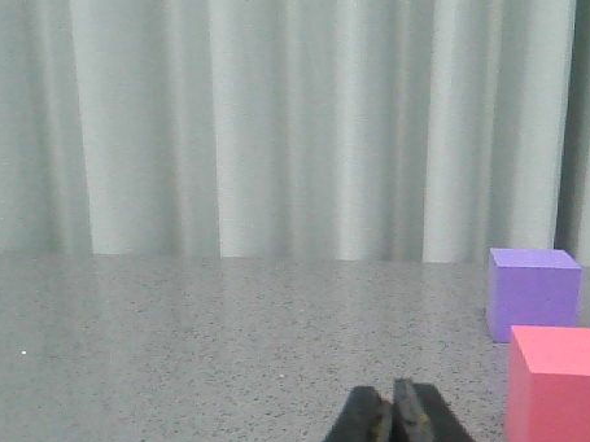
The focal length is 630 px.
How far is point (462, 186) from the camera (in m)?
0.710
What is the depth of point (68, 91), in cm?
69.9
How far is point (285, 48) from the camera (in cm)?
69.5
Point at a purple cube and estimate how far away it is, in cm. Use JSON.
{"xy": [532, 281], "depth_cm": 46.8}
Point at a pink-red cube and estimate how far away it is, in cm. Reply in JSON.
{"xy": [586, 388], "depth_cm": 28.0}
